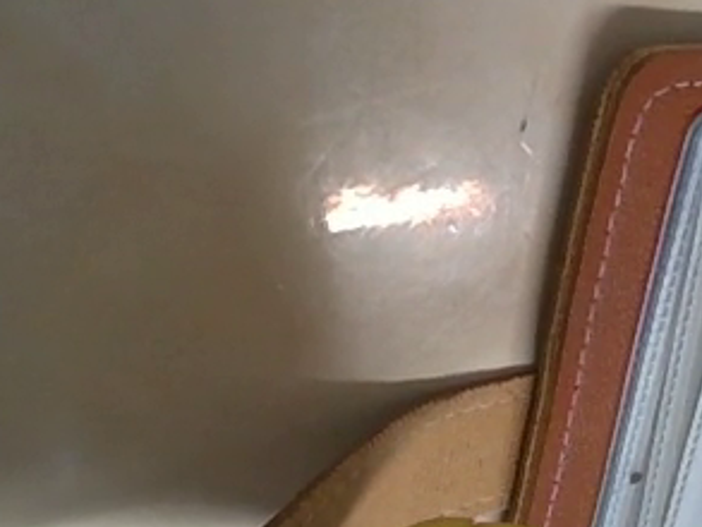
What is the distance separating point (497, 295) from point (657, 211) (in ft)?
0.067

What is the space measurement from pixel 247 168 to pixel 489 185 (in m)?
0.026

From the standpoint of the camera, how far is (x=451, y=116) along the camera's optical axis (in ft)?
0.303

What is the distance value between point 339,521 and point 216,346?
30 mm

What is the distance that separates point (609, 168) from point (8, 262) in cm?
5.8

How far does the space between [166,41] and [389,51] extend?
0.020 metres

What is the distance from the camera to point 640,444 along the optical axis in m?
0.118

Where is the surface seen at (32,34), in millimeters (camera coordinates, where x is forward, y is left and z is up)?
(75, 24, 18)

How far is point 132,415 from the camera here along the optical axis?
0.315ft

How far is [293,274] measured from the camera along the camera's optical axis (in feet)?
0.312

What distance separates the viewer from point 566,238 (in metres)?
0.106

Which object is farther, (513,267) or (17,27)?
(513,267)

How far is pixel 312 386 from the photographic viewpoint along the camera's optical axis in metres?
0.103

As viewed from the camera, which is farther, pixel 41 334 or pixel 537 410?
pixel 537 410

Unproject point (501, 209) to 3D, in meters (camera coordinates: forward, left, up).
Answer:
(0.101, -0.016, 0.006)

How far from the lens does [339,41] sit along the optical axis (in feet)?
0.276

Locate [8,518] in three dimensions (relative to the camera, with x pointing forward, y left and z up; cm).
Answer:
(9.7, 3.3, -2.5)

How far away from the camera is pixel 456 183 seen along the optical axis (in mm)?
97

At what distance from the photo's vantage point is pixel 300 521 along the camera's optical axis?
11.0cm

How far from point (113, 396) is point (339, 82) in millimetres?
37

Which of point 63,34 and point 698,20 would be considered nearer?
point 63,34
